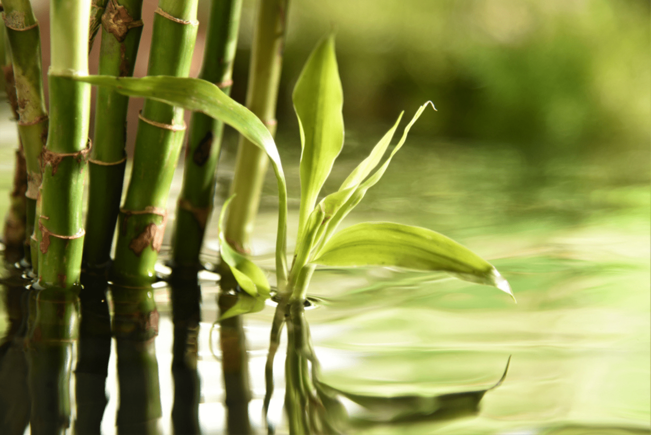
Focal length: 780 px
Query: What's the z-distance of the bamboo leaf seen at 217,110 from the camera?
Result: around 0.230 meters
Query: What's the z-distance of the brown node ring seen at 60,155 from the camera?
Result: around 0.240 meters
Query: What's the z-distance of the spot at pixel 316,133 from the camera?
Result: around 0.254 meters
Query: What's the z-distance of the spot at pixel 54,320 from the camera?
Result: around 0.249 meters
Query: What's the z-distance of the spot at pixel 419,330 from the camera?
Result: around 0.264 meters
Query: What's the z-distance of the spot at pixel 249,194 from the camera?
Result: around 0.321 meters
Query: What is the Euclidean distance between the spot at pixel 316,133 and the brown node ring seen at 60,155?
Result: around 0.080 meters
